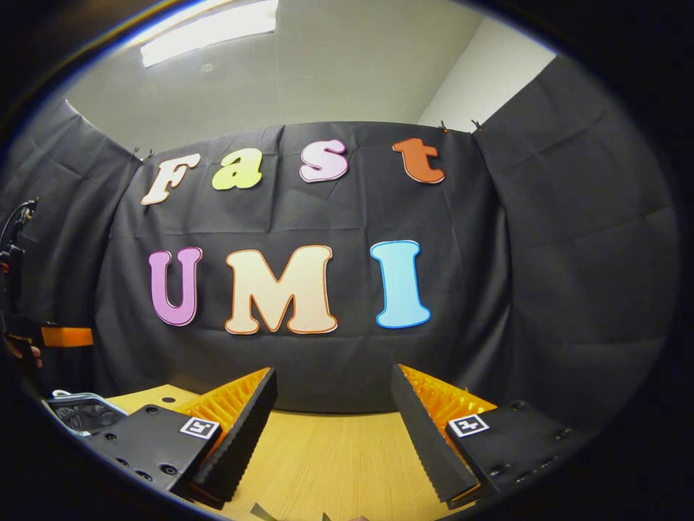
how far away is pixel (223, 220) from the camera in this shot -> 73.1 centimeters
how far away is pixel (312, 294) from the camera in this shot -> 67.7 centimeters
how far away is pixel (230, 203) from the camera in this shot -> 75.5 centimeters
